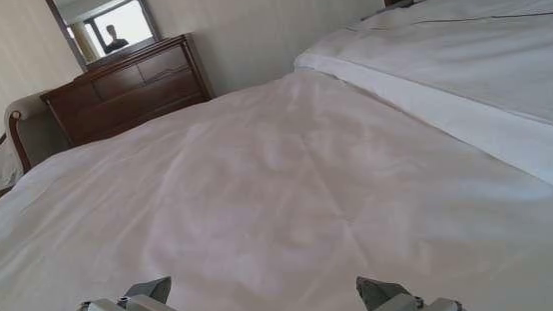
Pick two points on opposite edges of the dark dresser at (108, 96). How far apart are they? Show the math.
Real size ≈ 115.8 cm
Opposite edges: (53, 117), (196, 63)
Size in the image = √((196 - 53)² + (117 - 63)²) = 153 px
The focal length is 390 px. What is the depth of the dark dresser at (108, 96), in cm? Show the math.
Distance from the camera = focal length × real size / size in the image = 390 × 115.8 / 153 = 295.2 cm
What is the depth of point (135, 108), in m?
2.909
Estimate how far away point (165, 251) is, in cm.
49.1
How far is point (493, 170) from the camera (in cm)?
37.8
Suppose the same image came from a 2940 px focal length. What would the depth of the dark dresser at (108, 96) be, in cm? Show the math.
Distance from the camera = focal length × real size / size in the image = 2940 × 115.8 / 153 = 2225.2 cm
